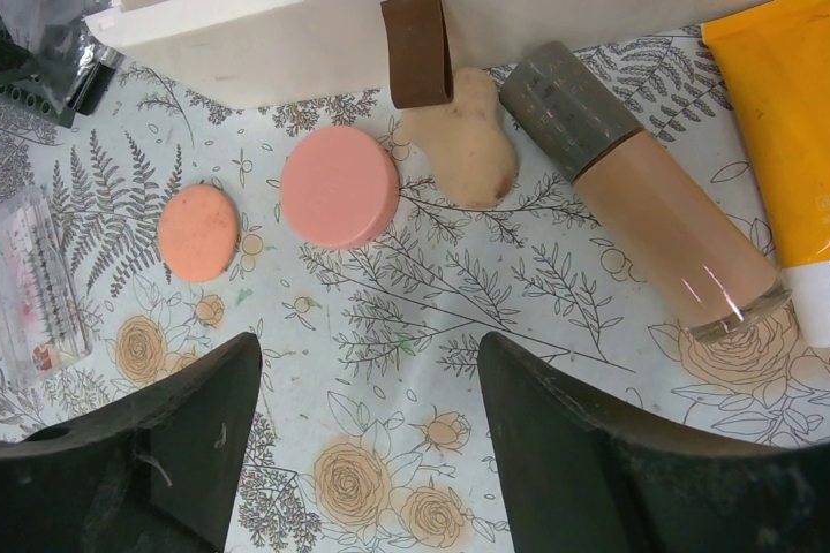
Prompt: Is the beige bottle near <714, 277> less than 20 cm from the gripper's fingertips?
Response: yep

